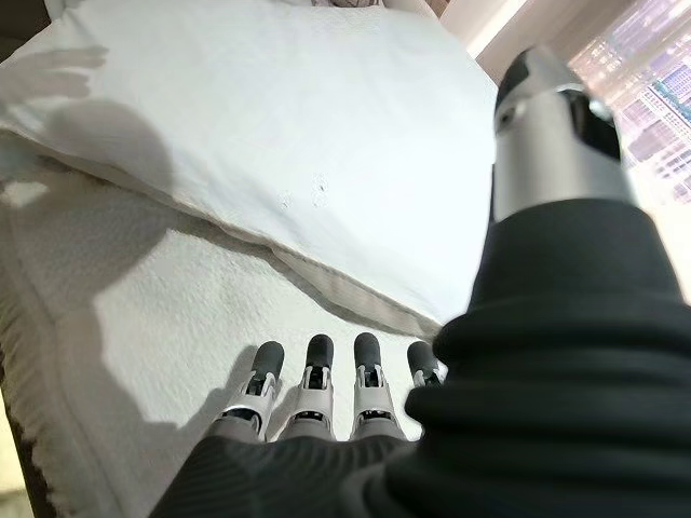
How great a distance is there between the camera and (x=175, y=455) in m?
0.257

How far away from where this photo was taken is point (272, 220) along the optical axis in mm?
315

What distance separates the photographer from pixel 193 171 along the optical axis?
312 mm

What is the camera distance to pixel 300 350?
0.950 feet
